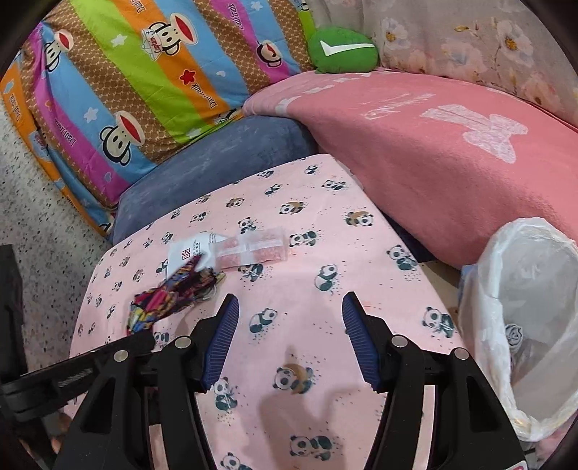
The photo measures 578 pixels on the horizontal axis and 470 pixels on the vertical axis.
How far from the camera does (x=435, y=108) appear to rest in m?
0.354

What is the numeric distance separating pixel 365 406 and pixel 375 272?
133mm

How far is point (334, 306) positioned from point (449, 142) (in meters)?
0.314

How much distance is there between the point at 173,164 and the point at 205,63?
44.9 centimetres

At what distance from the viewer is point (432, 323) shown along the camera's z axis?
163 mm

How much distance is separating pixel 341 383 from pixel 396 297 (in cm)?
9.5

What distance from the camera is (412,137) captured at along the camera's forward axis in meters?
0.318

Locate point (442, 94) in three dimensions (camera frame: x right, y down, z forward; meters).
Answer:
(0.437, -0.427, 0.421)

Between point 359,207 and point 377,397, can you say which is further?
point 359,207

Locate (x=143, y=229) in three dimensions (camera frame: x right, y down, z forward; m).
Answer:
(-0.355, -0.035, 0.459)

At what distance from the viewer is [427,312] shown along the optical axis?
0.564 ft

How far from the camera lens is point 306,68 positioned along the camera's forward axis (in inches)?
35.44

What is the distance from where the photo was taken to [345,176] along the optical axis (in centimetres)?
34.8

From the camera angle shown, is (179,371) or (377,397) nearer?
(179,371)

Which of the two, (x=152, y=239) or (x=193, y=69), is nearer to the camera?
(x=152, y=239)

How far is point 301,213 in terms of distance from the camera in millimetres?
313

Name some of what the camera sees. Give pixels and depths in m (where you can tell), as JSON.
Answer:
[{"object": "blue-grey cushion", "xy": [216, 163], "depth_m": 0.613}, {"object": "pink blanket", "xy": [452, 144], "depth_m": 0.262}, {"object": "white plastic bag", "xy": [524, 289]}]

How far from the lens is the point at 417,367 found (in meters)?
0.061
